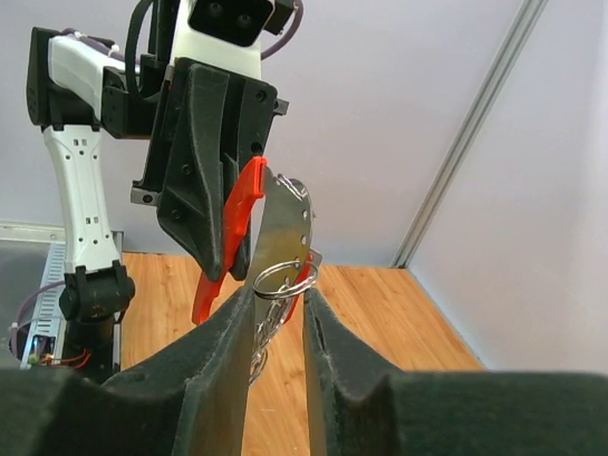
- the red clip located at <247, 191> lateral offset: 17 mm to the left
